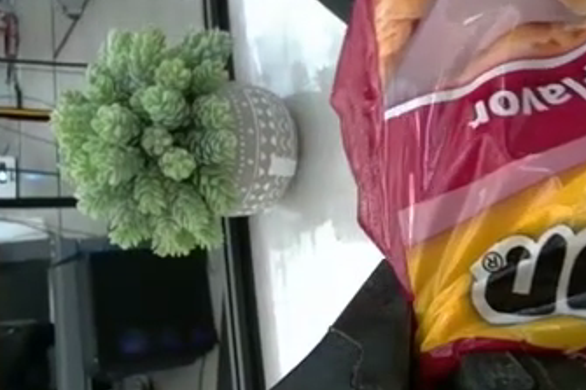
- is the green potted plant too wide for a gripper opening of 50 mm? True or false?
= True.
- Should the green potted plant go left or right if it is to be horizontally centred in this photo?
= right
